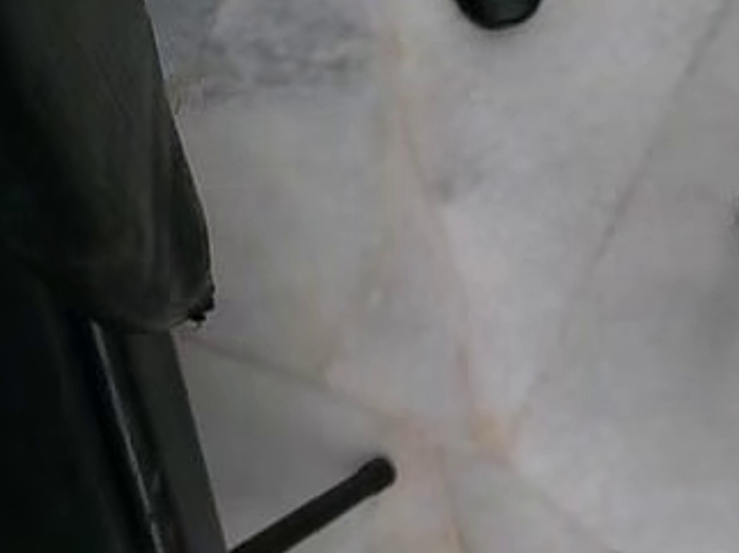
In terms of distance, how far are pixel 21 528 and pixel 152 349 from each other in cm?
6.5

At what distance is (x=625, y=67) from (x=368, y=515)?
0.369m

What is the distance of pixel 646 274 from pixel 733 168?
0.306 feet

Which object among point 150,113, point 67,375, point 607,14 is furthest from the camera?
point 607,14

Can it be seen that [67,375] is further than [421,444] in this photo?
No

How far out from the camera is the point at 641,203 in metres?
0.642

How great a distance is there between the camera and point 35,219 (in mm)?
76

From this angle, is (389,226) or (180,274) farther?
(389,226)

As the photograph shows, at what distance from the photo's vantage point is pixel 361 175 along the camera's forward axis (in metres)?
0.660

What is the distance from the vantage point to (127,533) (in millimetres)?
278

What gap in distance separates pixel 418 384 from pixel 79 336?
1.381 feet

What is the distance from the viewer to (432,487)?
0.679 metres

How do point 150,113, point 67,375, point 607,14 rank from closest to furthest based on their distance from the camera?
point 150,113
point 67,375
point 607,14

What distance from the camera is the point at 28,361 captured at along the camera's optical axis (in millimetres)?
270

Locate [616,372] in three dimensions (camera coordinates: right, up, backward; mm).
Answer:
(179, -69, -656)

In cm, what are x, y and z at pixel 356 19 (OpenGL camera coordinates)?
(-0.7, 17.1, -64.9)

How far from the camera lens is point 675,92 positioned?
633mm

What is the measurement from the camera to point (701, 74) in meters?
0.630

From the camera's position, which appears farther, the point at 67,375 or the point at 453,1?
the point at 453,1

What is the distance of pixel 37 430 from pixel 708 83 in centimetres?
51.5

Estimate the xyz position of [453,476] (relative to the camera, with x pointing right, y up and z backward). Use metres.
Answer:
(0.062, -0.148, -0.676)

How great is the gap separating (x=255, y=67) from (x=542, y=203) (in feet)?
0.708

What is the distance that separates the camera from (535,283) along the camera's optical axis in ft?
2.152
